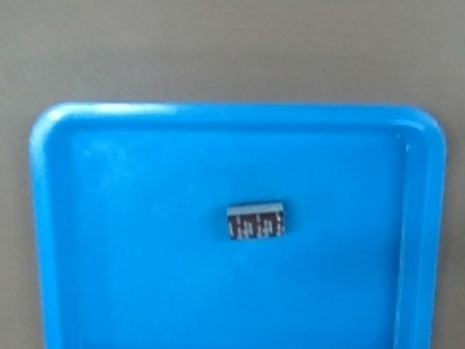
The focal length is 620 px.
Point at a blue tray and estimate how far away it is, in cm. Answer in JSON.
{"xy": [169, 313], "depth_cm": 55.5}
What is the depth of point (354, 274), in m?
0.550
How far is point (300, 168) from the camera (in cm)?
52.5
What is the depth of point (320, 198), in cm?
53.2
